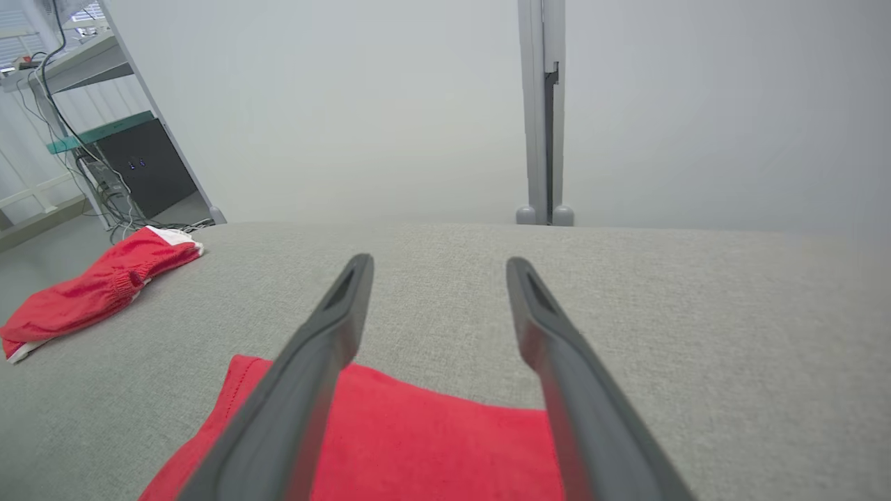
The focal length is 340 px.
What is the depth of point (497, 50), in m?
0.542
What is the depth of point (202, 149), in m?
0.926
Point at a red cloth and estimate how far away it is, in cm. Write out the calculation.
Pixel: (72, 305)
Edges: (85, 271), (111, 315)
Size in pixels = √((111 - 85)² + (315 - 271)²) = 51 px
Real size ≈ 6.0 cm
Depth = focal length × real size / size in pixels = 340 × 6.0 / 51 = 40.0 cm
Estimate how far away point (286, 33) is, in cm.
65.1
